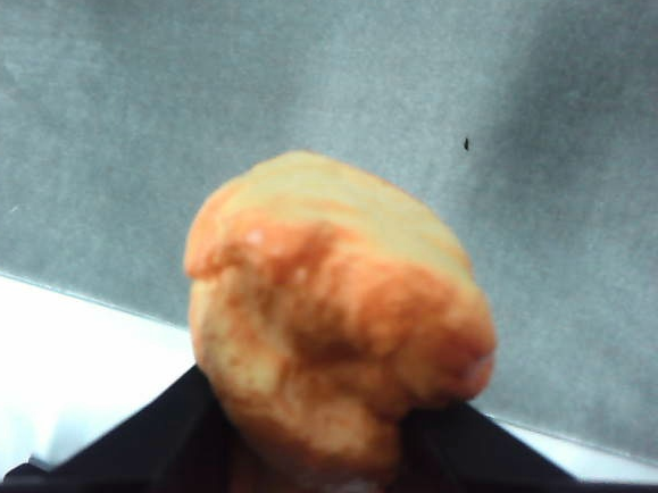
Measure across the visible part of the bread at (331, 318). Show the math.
Physical span ≈ 5.1 cm
Opposite edges: (211, 194), (417, 407)
Span in pixels = √((417 - 211)² + (407 - 194)²) = 296 px
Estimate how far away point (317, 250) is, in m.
0.076
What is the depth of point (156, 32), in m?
0.303
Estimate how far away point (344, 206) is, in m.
0.088
